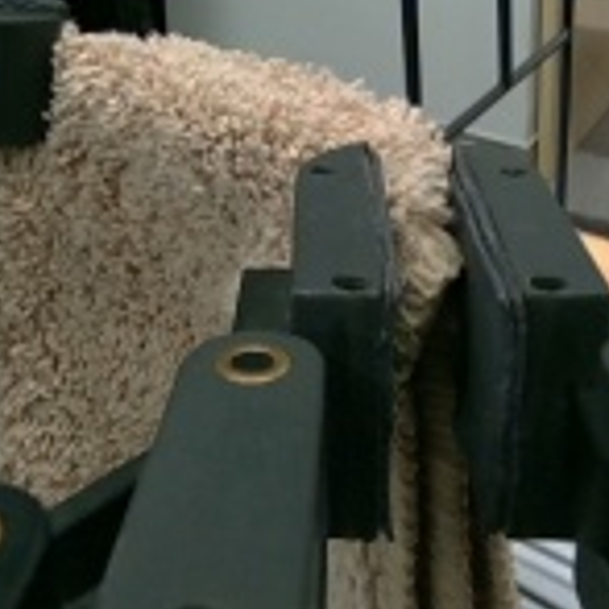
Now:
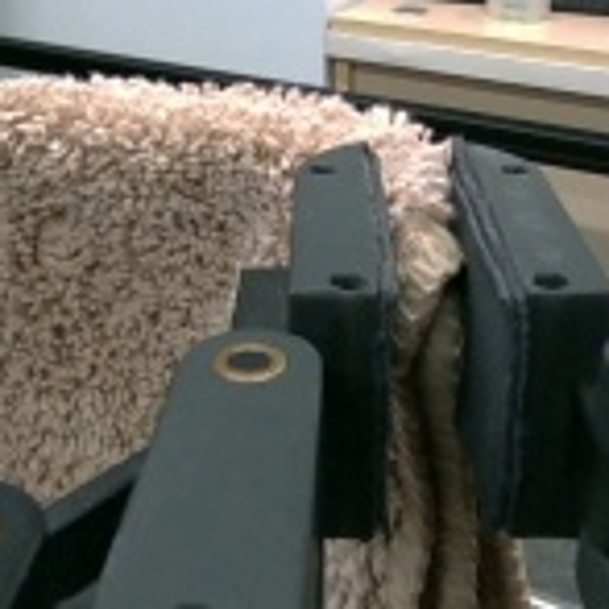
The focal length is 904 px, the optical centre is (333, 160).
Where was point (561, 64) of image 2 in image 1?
out of view
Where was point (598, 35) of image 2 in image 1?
out of view
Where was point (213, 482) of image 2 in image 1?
on the gripper
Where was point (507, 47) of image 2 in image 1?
out of view
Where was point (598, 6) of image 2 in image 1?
out of view
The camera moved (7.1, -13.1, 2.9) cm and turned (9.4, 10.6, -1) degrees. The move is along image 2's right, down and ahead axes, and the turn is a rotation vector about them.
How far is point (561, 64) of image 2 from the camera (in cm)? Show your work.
Match in image 1: out of view, so can't triangulate
Depth by eye: about 128.4 cm
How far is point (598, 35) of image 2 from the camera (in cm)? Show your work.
Match in image 1: out of view, so can't triangulate
Depth by eye: about 137.1 cm
